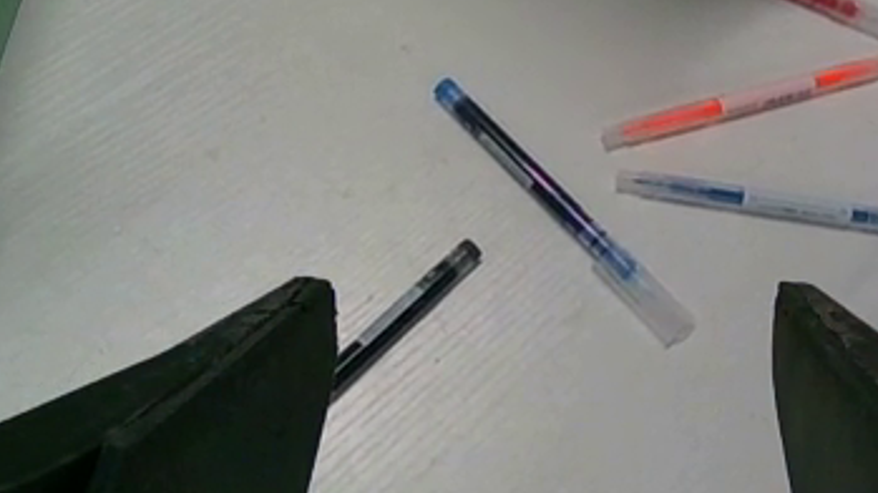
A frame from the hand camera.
Would the left-right distance between the red pen at (841, 6) and the orange pen at (680, 119) start shrinking if the red pen at (841, 6) rolled toward the left of the picture? -> yes
Loading items starting from the right side of the image, is the orange pen at (680, 119) loaded after or before the red pen at (841, 6)? -> after
With the camera turning rightward, would whatever is at the centre of the current view leave the shot earlier or later than the blue pen at (617, 267)? -> earlier
